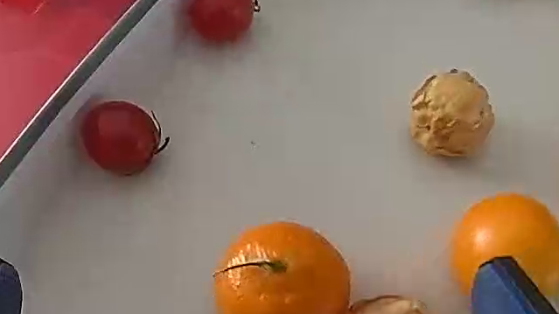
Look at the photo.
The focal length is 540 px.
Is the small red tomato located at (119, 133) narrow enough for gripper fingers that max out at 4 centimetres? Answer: yes
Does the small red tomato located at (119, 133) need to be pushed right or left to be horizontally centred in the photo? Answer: right
